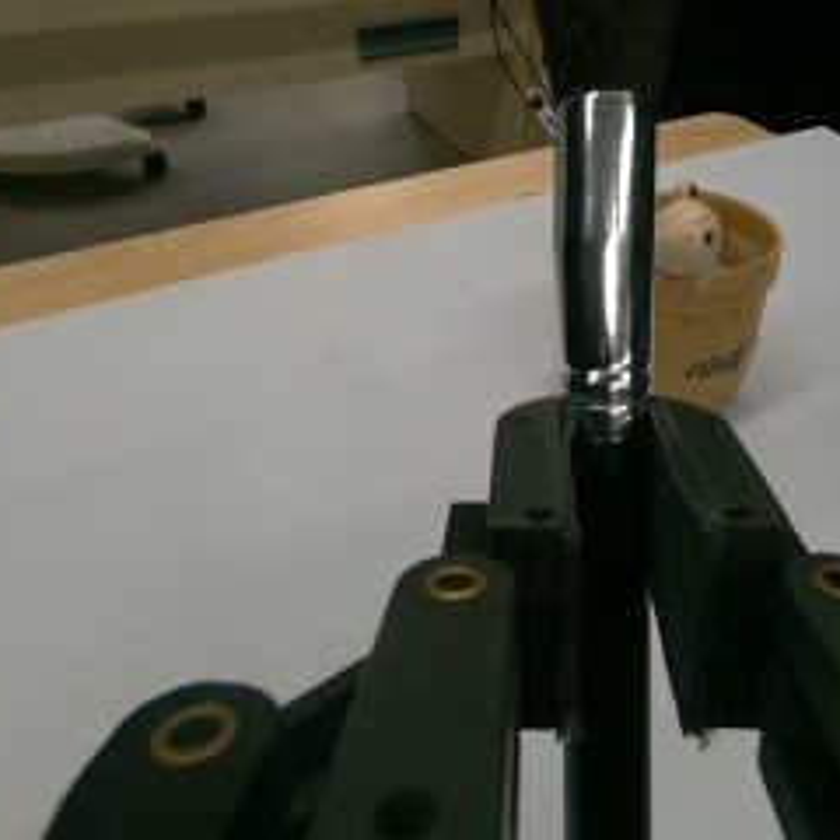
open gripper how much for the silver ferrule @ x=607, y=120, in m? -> 0.011 metres
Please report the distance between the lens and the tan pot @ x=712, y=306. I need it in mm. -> 293 millimetres
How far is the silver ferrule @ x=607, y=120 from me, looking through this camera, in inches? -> 3.4 inches
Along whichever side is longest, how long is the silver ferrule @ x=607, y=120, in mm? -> 39 millimetres
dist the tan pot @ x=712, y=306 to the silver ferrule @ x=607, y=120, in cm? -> 21.6 centimetres
